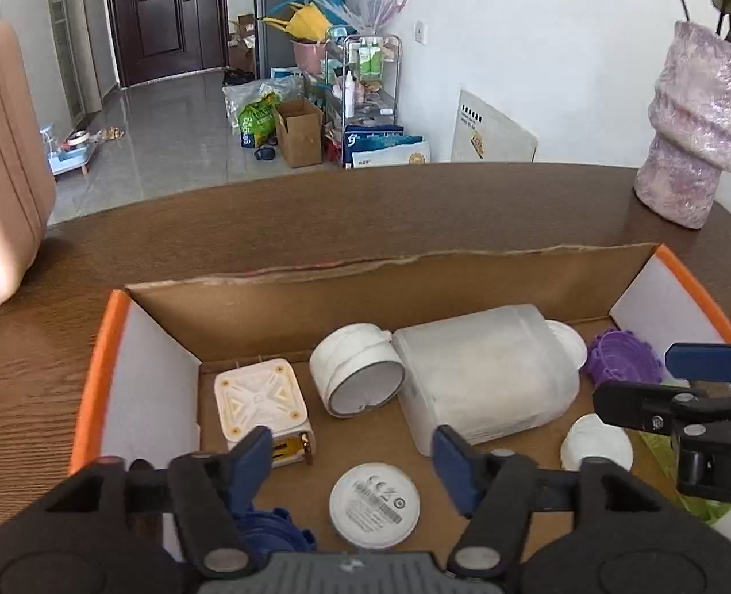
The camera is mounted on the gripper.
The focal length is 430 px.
pixel (270, 501) z distance from camera (inches) ... 7.1
farther from viewpoint pixel (623, 42) vs pixel (123, 542) ... pixel (623, 42)
spatial distance pixel (7, 326) to pixel (121, 182) (inches) ... 82.6
